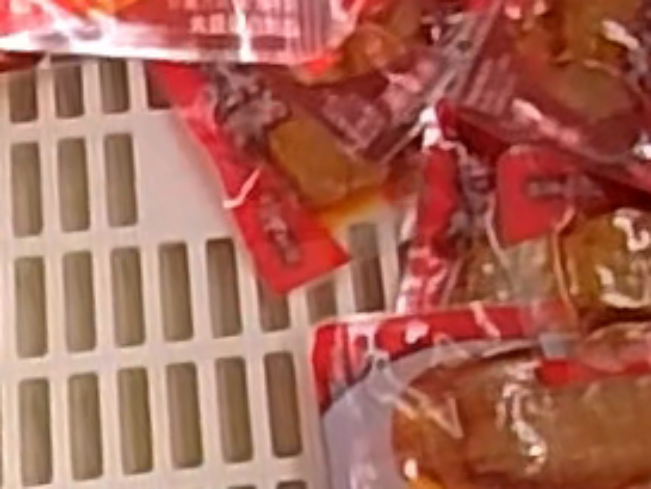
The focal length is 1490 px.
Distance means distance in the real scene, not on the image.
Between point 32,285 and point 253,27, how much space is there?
209 mm

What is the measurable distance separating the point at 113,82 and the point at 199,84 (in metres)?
0.025

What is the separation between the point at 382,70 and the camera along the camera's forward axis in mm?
414

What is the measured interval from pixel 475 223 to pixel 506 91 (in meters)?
0.037

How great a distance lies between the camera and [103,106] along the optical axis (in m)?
0.427

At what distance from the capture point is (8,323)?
1.354 feet

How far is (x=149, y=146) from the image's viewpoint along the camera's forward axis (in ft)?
1.395

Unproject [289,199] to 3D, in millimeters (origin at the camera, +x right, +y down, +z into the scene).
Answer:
(-10, -13, 415)

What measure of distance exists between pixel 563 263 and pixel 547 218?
0.043ft

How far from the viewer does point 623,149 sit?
405mm

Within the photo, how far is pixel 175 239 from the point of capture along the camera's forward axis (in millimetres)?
418

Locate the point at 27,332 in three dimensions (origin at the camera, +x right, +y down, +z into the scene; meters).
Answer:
(-0.082, 0.024, 0.412)

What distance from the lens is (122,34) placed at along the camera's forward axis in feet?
0.722

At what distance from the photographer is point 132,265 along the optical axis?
417mm

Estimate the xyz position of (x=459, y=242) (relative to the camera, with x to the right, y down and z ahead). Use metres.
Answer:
(0.037, -0.001, 0.410)

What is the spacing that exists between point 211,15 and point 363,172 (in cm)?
19.1

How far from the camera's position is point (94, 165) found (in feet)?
1.405

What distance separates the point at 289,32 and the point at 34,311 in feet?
0.682
